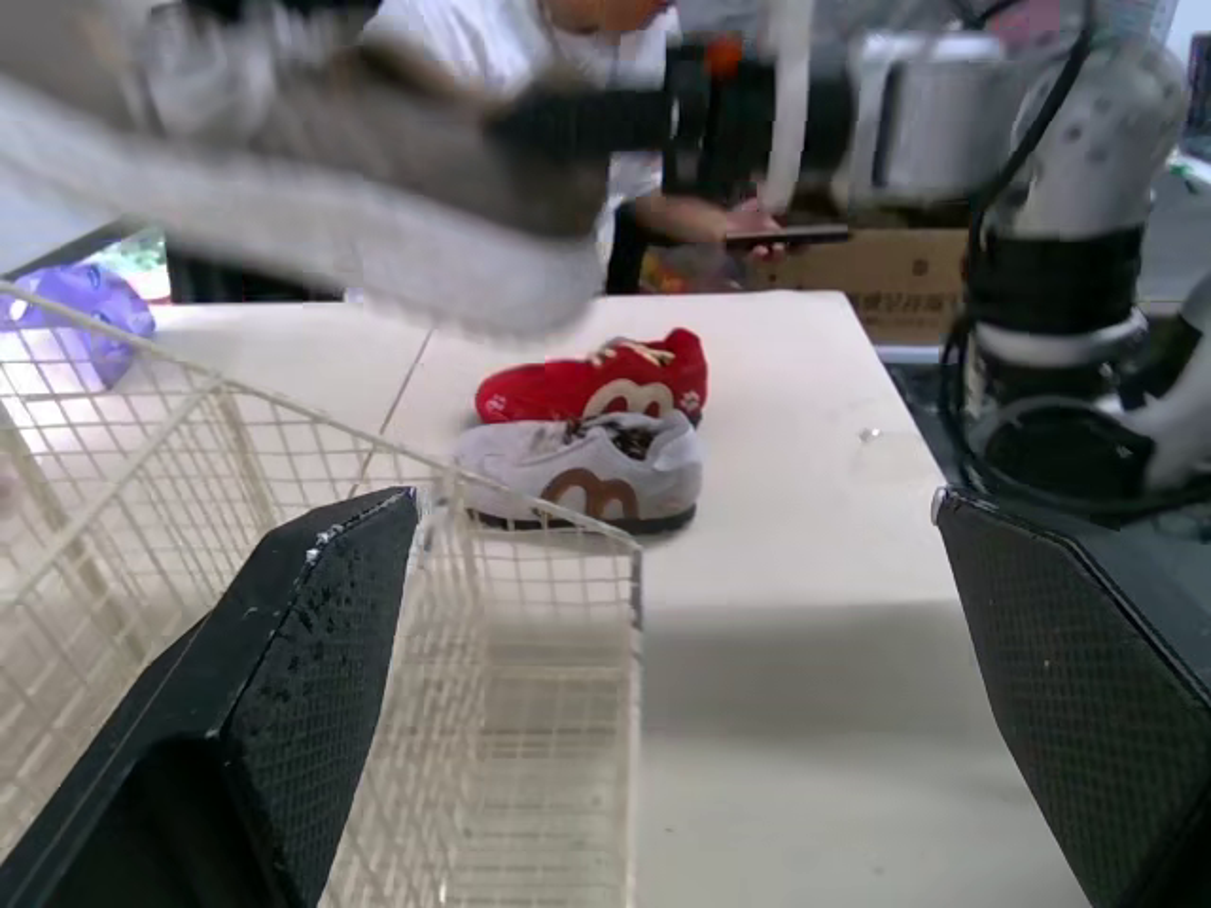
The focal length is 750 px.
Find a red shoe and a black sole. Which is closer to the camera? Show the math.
Red shoe: pixel (657, 377), depth ≈ 47.8 cm
Black sole: pixel (666, 524), depth ≈ 40.9 cm
Comparison: 40.9 < 47.8
Answer: black sole
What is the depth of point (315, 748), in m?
0.067
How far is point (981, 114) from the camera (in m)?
0.263
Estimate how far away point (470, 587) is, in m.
0.280
